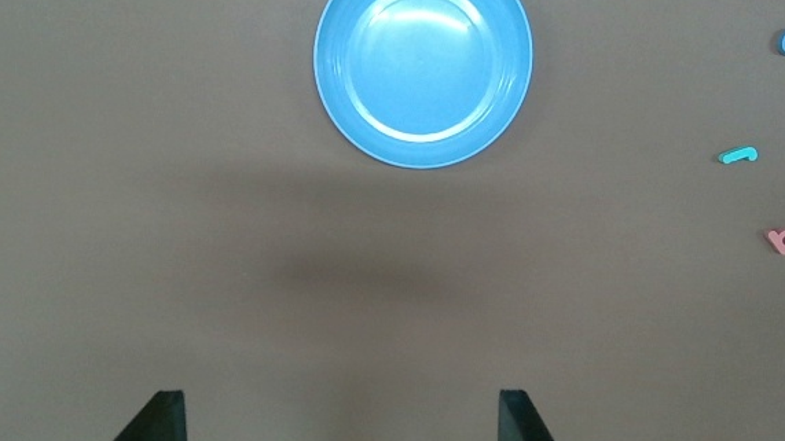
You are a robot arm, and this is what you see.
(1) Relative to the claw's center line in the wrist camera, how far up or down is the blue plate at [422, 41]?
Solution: That's 7.0 inches up, gripper frame.
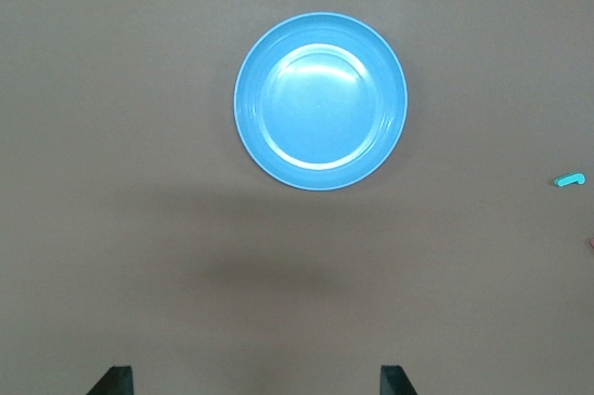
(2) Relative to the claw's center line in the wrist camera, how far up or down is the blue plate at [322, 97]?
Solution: That's 6.7 inches up, gripper frame.
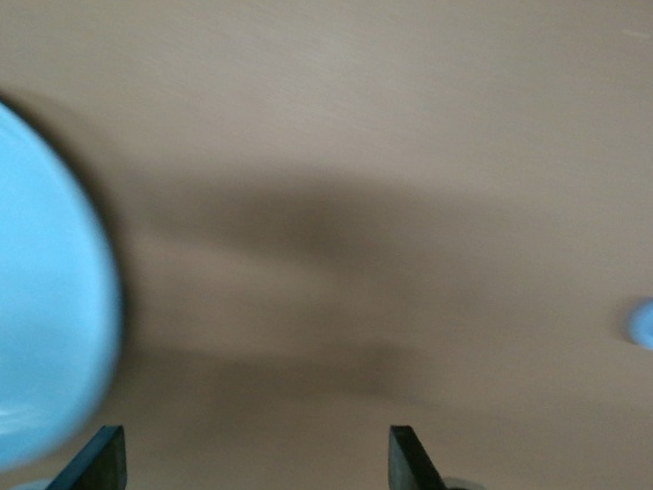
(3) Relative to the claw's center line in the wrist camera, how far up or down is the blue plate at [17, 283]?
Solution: That's 1.9 inches up, gripper frame.
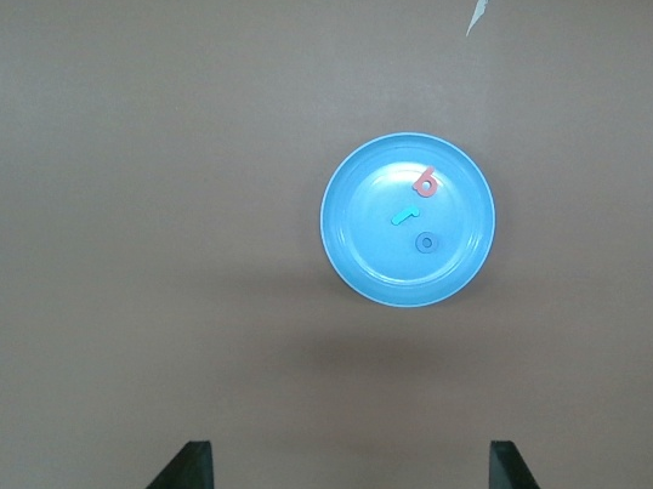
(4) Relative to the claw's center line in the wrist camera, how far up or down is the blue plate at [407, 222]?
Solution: That's 3.4 inches up, gripper frame.
